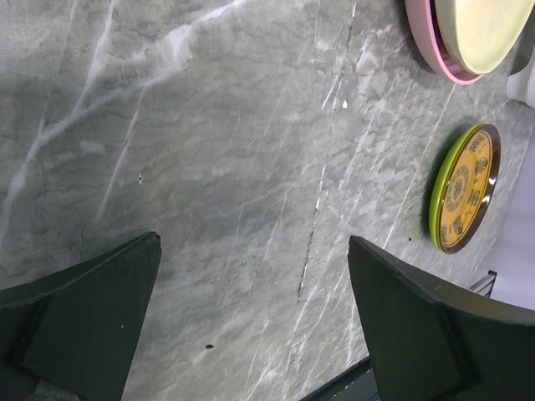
How far should the hand move laterally to line up with the small yellow-patterned plate @ (465, 183)?
(A) right: 24.1 centimetres
(B) left: 24.1 centimetres
(A) right: 24.1 centimetres
left shift needed to align gripper with the pink plate @ (428, 39)?
(A) No
(B) Yes
(A) No
What's the distance from my viewpoint to the small yellow-patterned plate @ (465, 183)?
(A) 38.8 centimetres
(B) 62.2 centimetres
(A) 38.8 centimetres
Distance the end effector must still advance to come level with the pink plate @ (428, 39)?
(A) 28.5 centimetres
(B) 14.1 centimetres
(C) 57.4 centimetres
(B) 14.1 centimetres
